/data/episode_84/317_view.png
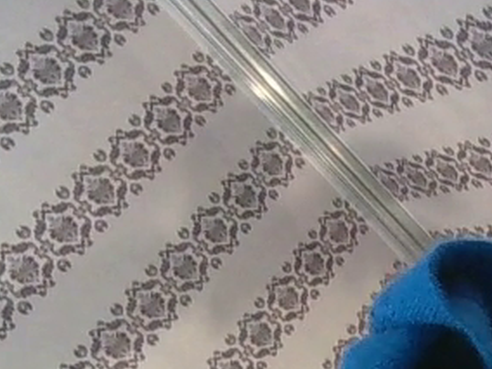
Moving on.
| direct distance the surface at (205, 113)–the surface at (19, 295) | 30.3 centimeters |
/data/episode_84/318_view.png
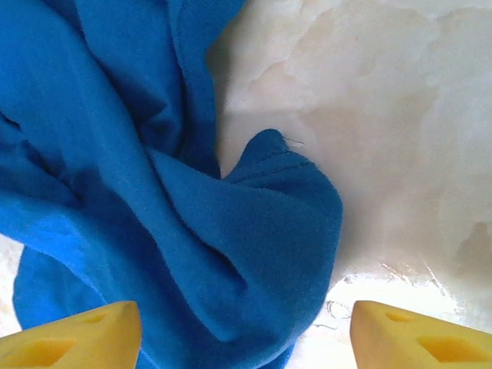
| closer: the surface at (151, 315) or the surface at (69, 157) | the surface at (151, 315) |
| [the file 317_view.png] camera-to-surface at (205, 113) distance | 87.8 centimeters |
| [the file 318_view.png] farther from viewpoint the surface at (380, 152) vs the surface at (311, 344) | the surface at (311, 344) |
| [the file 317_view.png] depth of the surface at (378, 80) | 76.7 centimeters |
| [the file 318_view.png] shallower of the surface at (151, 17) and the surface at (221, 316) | the surface at (221, 316) |
